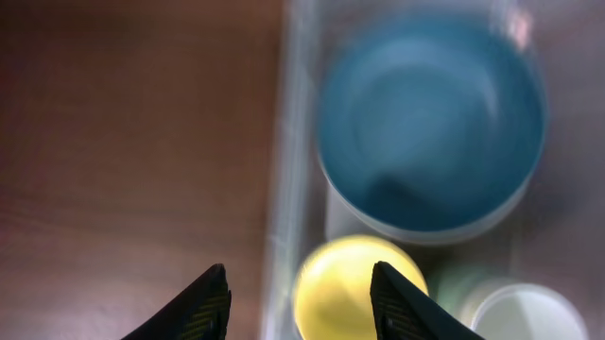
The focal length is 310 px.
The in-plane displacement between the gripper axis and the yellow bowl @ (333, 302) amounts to 3 cm right and 17 cm down.
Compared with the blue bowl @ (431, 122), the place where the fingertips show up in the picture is lower.
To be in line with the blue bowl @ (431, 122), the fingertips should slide 14 cm right.
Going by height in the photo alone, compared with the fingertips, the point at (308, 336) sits lower.
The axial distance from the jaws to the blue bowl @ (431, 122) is 25 cm.
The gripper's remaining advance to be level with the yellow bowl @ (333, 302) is 14 cm.
